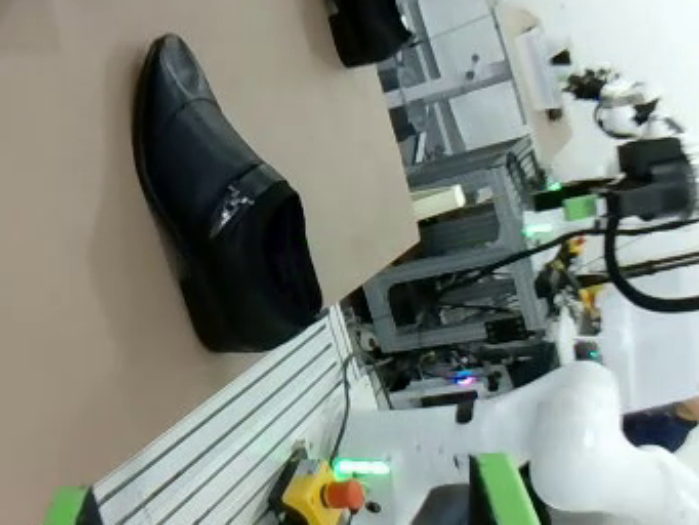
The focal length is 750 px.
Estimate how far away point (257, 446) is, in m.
0.900
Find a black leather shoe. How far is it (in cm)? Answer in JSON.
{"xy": [230, 216], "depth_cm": 56.4}
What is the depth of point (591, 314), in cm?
269.5
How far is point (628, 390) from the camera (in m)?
2.429
